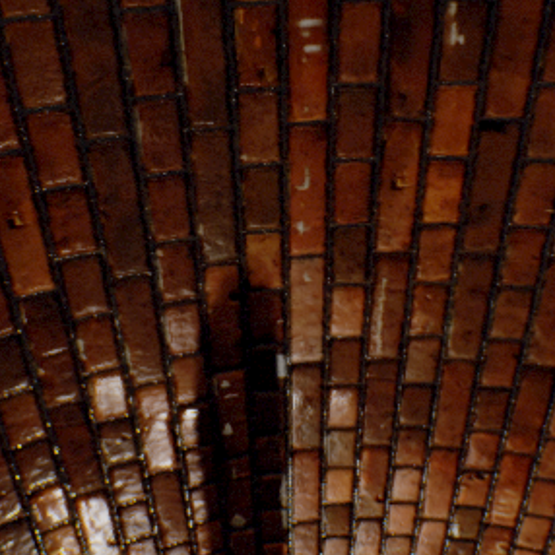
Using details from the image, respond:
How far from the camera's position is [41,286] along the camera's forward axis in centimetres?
126

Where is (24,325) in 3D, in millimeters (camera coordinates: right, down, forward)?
(-514, 85, 1302)

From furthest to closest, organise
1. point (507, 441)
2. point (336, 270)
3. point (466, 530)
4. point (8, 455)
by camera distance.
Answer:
point (466, 530) > point (507, 441) > point (8, 455) > point (336, 270)

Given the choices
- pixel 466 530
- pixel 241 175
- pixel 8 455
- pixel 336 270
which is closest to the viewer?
pixel 241 175

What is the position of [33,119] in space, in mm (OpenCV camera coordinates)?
(-422, -279, 1050)

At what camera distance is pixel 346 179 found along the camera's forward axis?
1236 mm

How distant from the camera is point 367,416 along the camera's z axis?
1672 mm

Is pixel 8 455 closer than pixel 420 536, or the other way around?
pixel 8 455

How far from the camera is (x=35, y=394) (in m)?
1.42

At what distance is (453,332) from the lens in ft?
4.88

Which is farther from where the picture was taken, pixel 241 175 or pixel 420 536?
pixel 420 536

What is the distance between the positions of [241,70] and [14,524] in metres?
1.23

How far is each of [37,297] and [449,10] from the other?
96 centimetres

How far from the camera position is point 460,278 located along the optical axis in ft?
4.55

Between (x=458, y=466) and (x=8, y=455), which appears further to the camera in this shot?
(x=458, y=466)

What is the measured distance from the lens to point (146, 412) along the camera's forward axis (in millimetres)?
1555

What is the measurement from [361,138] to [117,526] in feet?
4.05

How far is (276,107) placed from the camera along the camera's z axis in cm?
113

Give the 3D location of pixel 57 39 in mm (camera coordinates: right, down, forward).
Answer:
(-364, -396, 980)

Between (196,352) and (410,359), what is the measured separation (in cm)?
51

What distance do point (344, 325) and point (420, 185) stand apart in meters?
0.40

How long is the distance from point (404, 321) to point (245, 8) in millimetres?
804

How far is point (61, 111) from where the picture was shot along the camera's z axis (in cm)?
105
